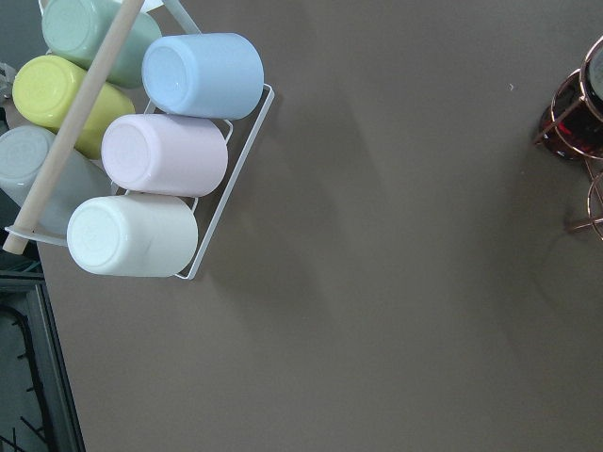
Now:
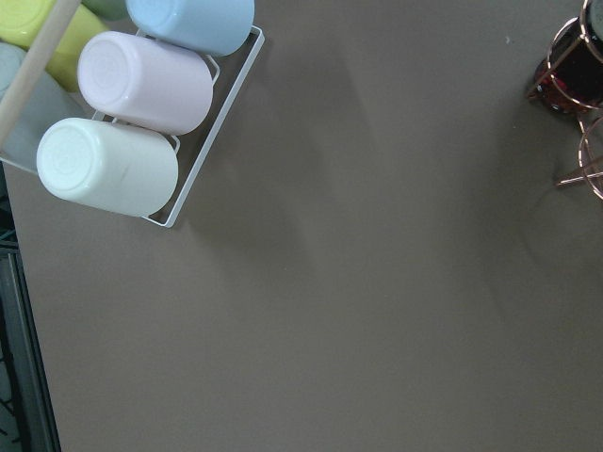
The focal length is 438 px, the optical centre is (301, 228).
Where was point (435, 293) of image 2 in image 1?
[451, 339]
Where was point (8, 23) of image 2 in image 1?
[36, 108]
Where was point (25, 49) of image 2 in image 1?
[53, 131]
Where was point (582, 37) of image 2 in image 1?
[582, 98]
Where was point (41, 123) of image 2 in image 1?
[70, 198]
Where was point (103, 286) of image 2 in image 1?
[129, 338]
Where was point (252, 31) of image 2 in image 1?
[264, 89]
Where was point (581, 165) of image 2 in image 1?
[590, 212]
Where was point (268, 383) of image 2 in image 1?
[290, 431]
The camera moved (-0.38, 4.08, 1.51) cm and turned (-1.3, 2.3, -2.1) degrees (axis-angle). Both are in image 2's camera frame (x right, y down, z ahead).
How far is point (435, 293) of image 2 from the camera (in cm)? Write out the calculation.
Match in image 1: (451, 339)
Lens distortion: small
With the camera's turn undone = (451, 339) rotated by (1.3, -2.3, 2.1) degrees = (427, 332)
Parallax in y = 332 - 293 = 39 px
Pixels from centre = 332 - 228 = 104 px
Depth = (focal length × move down - pixels from centre × move ahead) / parallax = (438 × 4.08 - 104 × 1.51) / 39 = (1787.04 - 157.04) / 39 = 1630 / 39 = 41.8 cm
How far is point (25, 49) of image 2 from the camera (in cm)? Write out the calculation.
Match in image 1: (53, 131)
Lens distortion: small
With the camera's turn undone = (53, 131) rotated by (1.3, -2.3, 2.1) degrees = (32, 108)
Parallax in y = 108 - 49 = 59 px
Pixels from centre = 108 - 228 = -120 px
Depth = (focal length × move down - pixels from centre × move ahead) / parallax = (438 × 4.08 - (-120) × 1.51) / 59 = (1787.04 - (-181.2)) / 59 = 1968.24 / 59 = 33.4 cm
